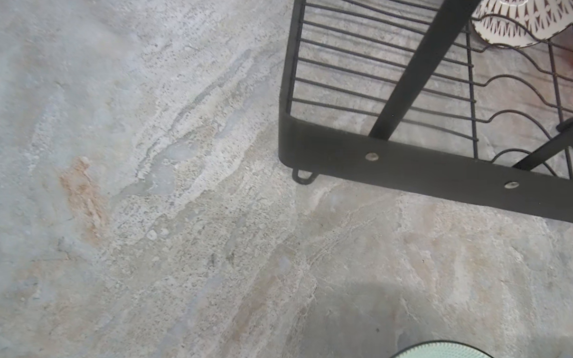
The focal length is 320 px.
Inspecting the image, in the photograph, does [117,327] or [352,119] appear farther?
[352,119]

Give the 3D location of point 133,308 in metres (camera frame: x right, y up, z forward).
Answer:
(-0.092, -0.075, 0.203)

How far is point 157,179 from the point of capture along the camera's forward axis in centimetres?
23.8

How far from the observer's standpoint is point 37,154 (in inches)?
9.41

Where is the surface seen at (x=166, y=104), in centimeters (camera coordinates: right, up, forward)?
(-8.5, 4.9, 26.2)

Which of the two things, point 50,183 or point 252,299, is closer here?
point 252,299

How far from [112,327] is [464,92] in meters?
0.324

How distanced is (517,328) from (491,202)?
9.4cm

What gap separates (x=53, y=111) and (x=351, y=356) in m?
0.255

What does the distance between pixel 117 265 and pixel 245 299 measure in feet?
0.264

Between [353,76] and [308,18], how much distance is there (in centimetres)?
6.6

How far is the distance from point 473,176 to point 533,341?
13.6 centimetres

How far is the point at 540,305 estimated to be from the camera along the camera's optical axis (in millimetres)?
216

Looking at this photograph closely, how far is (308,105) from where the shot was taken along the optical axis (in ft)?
0.890

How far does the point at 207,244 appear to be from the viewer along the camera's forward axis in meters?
0.221

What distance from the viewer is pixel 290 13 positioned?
12.22 inches

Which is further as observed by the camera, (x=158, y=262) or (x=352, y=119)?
(x=352, y=119)

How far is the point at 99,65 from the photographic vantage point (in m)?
0.270

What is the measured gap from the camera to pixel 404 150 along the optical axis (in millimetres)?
183

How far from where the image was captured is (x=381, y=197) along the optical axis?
0.244m

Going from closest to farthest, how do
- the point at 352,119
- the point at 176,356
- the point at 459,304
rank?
1. the point at 176,356
2. the point at 459,304
3. the point at 352,119

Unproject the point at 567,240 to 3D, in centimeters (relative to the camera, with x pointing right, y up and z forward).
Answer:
(24.4, -4.9, 24.0)

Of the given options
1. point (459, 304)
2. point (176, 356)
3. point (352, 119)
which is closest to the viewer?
point (176, 356)
